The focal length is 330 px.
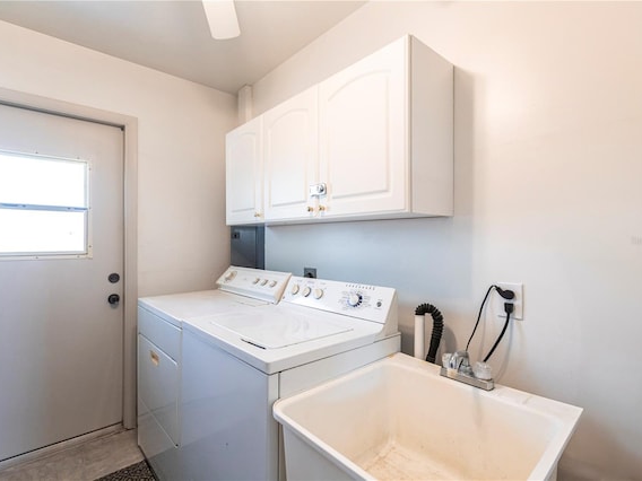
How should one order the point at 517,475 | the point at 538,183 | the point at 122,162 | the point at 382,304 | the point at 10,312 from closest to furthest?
the point at 517,475, the point at 538,183, the point at 382,304, the point at 10,312, the point at 122,162

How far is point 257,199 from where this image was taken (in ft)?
6.18

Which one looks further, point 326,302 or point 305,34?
point 305,34

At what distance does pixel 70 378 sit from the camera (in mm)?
1972

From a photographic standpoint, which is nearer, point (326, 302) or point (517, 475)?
point (517, 475)

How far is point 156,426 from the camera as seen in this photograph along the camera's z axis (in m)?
1.65

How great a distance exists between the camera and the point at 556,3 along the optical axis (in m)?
1.10

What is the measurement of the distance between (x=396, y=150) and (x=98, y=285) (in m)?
2.03

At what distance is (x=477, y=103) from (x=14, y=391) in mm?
2767

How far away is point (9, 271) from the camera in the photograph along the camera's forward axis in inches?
70.2

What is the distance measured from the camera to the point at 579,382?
1058 millimetres

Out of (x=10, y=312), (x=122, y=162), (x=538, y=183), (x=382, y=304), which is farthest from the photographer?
(x=122, y=162)

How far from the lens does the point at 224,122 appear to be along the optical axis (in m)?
2.61

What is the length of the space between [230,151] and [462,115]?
142 centimetres

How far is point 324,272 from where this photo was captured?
74.5 inches

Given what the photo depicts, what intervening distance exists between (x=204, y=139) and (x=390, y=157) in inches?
70.9

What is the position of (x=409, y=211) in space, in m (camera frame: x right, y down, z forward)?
(0.31, -0.10, 1.17)

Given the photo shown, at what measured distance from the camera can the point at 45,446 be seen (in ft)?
6.16

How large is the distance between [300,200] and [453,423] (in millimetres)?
1080

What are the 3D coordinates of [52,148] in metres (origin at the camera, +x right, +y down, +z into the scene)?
(-1.62, -0.56, 1.91)

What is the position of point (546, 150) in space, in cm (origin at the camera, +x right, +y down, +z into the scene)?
(75, -30, 111)

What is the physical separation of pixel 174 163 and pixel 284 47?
1.10 metres

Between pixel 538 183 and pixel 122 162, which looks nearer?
pixel 538 183
